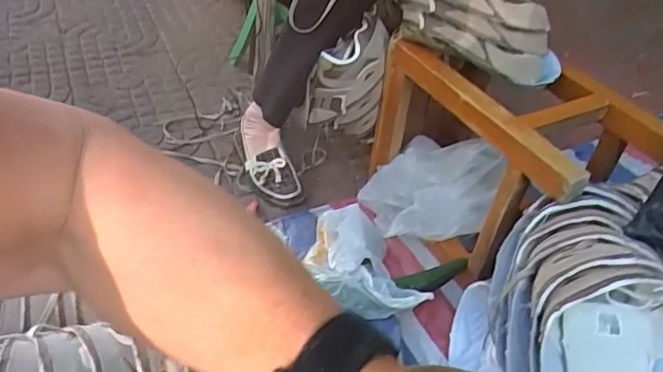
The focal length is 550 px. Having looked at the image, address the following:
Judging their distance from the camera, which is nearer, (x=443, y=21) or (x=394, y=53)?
(x=443, y=21)

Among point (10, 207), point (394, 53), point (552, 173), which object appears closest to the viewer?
point (10, 207)

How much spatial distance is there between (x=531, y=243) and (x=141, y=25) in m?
1.290

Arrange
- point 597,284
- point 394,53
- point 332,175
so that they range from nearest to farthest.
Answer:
point 597,284 < point 394,53 < point 332,175

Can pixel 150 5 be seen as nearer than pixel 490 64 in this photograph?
No

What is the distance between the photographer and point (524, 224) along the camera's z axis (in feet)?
2.324

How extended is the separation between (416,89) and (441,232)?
230mm

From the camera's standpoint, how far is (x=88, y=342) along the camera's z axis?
604 mm

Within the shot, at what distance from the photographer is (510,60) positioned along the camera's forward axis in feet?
2.501

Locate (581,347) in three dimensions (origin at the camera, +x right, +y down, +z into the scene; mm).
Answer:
(265, 172, 588)

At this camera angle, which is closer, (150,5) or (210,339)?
(210,339)

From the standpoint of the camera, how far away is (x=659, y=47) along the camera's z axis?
139.4 cm

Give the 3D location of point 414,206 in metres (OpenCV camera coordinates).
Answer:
(0.142, 0.034, 0.949)

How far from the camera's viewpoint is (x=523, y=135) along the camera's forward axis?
710mm

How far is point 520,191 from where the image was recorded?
0.730m

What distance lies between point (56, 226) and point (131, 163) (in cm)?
3.9

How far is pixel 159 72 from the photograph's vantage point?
4.421 feet

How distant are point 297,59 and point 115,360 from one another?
554 millimetres

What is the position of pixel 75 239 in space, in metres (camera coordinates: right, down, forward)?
(-0.106, 0.022, 0.230)

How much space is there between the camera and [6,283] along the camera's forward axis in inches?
9.94

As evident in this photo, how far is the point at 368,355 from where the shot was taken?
20.0cm

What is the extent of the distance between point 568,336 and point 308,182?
63.0 centimetres

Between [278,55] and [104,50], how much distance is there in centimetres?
65.0
